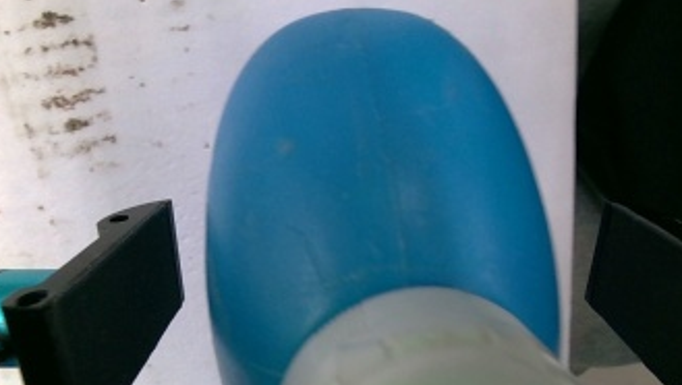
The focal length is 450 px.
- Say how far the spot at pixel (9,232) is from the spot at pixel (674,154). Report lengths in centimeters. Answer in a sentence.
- The 3D distance between the spot at pixel (9,232) and the spot at pixel (674,154) comes to 38.3 cm.
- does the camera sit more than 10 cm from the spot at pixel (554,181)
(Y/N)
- Y
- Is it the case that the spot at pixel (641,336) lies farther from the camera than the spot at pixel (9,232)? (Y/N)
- N
